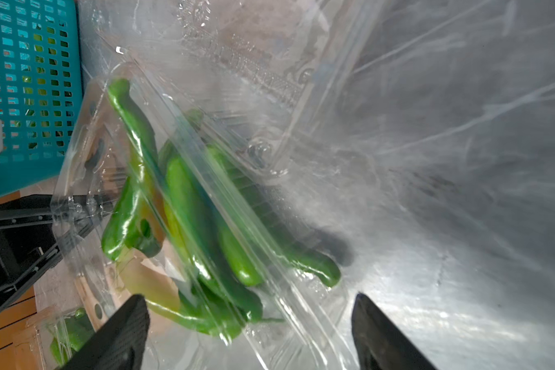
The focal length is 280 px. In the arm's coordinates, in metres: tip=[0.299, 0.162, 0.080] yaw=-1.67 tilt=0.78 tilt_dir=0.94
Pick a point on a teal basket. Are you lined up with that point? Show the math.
Teal basket: at (4, 18)
Spot straight below the gripper: (333, 244)
Gap right in the picture ≈ -0.297 m
Gap up in the picture ≈ 0.150 m
Picture right, in the arm's axes = (cos(yaw), sin(yaw)) = (cos(-1.67), sin(-1.67)) = (-0.099, -0.995)
Picture up, in the arm's axes = (-sin(yaw), cos(yaw)) = (0.995, -0.099)
Move = gap right * picture right + gap up * picture up = -0.297 * (-0.099, -0.995) + 0.150 * (0.995, -0.099) = (0.179, 0.281) m
New position = tip + move = (0.299, 0.162) + (0.179, 0.281) = (0.478, 0.443) m
Length of the move = sqrt(0.179^2 + 0.281^2) = 0.333 m
Lined up (within 0.02 m)? 0.333 >= 0.02, so no
